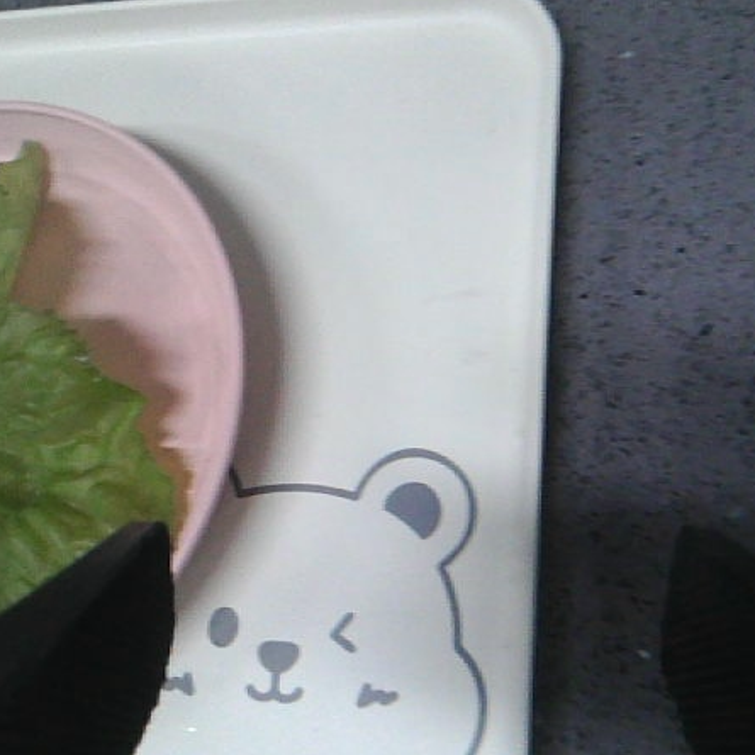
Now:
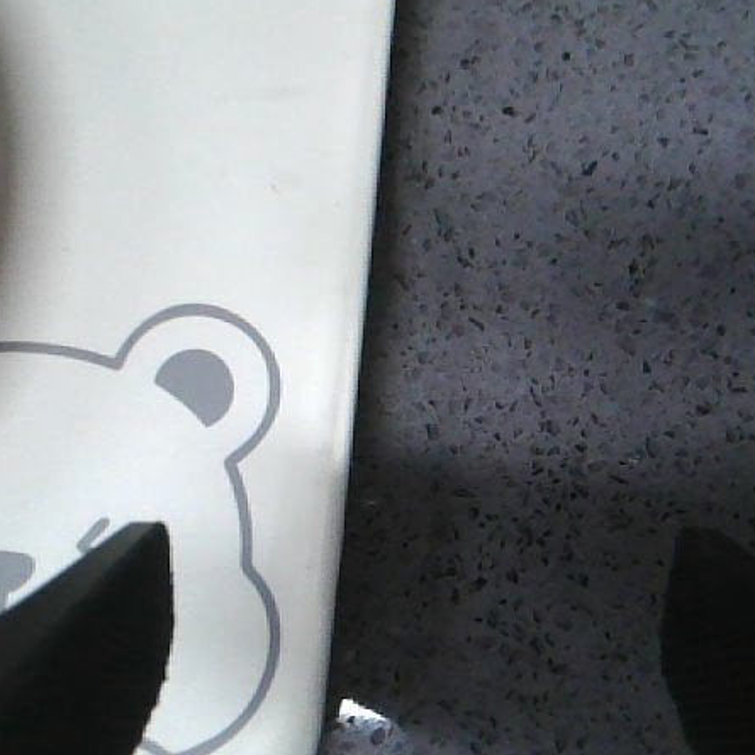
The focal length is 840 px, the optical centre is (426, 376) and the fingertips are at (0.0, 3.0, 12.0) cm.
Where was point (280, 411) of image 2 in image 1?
[478, 525]
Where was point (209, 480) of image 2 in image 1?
[425, 581]
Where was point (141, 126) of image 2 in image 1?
[368, 323]
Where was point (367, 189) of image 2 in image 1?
[538, 357]
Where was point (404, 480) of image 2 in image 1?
[577, 576]
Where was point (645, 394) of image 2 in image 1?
out of view
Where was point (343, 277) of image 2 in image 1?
[522, 422]
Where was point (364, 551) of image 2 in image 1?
[548, 634]
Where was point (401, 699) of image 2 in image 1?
[585, 753]
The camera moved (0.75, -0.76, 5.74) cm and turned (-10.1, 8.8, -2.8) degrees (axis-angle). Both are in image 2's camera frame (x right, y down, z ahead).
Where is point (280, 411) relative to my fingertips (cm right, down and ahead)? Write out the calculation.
Same point in image 1: (478, 525)
Lens distortion: small
Without the rotation = (478, 525) rotated by (10.1, -8.8, 2.8) degrees = (345, 375)
Parallax in x = 345 − 280 = 65 px
Pixels from centre = 345 − 426 = -81 px
Depth = (focal length × move right − pixels from centre × move ahead) ÷ parallax = (840 × 0.75 − (-81) × 5.74) ÷ 65 = (630 − (-464.94)) ÷ 65 = 1094.94 ÷ 65 = 16.8 cm
Right of the camera = (x − centre x) × depth ÷ focal length = (280 − 426) × 16.8 ÷ 840 = -2.9 cm
Down from the camera = (y − centre y) × depth ÷ focal length = (411 − 376) × 16.8 ÷ 840 = 0.7 cm
Offset = (right, down, depth) − fingertips = (-2.9, 0.7, 16.8) − (0.0, 3.0, 12.0) = (-2.9, -2.3, 4.8) cm
Between the fingers? no
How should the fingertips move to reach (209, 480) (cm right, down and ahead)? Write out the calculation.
Same point in image 1: (425, 581)
Lens distortion: small
Without the rotation = (425, 581) rotated by (10.1, -8.8, 2.8) degrees = (290, 427)
Parallax in x = 290 − 209 = 81 px
Pixels from centre = 290 − 426 = -136 px
Depth = (focal length × move right − pixels from centre × move ahead) ÷ parallax = (840 × 0.75 − (-136) × 5.74) ÷ 81 = (630 − (-780.64)) ÷ 81 = 1410.64 ÷ 81 = 17.4 cm
Right of the camera = (x − centre x) × depth ÷ focal length = (209 − 426) × 17.4 ÷ 840 = -4.5 cm
Down from the camera = (y − centre y) × depth ÷ focal length = (480 − 376) × 17.4 ÷ 840 = 2.2 cm
Offset = (right, down, depth) − fingertips = (-4.5, 2.2, 17.4) − (0.0, 3.0, 12.0) = (-4.5, -0.8, 5.4) cm
Between the fingers? no
